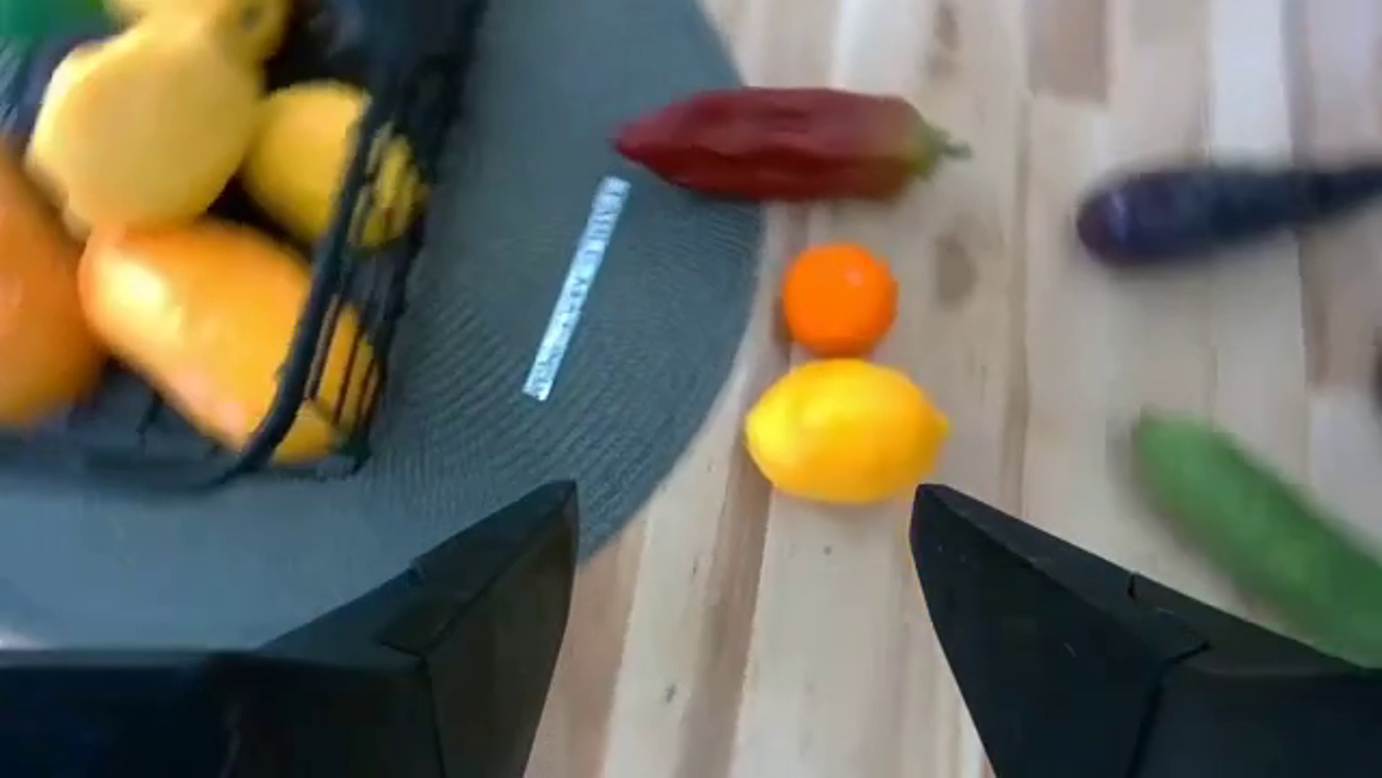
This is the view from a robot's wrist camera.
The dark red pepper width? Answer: Around 41 millimetres.
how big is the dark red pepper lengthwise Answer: Around 141 millimetres.
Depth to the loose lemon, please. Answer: Around 227 millimetres.
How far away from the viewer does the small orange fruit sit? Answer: Around 257 millimetres.
